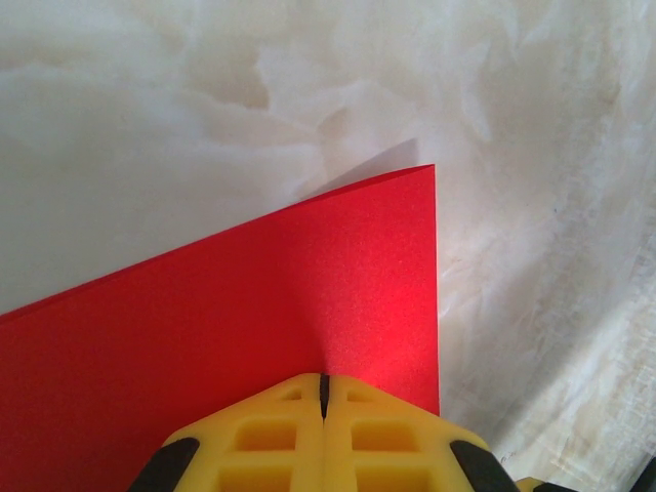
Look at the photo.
Relative to the point at (193, 279), how far back does the point at (517, 253) sit?
=> about 6.7 cm
From the camera's point of view, is the paper at (257, 297) more than 19 cm away? (Y/N)
=> N
The point at (422, 286) closer than the point at (157, 222)? (Y/N)
=> N
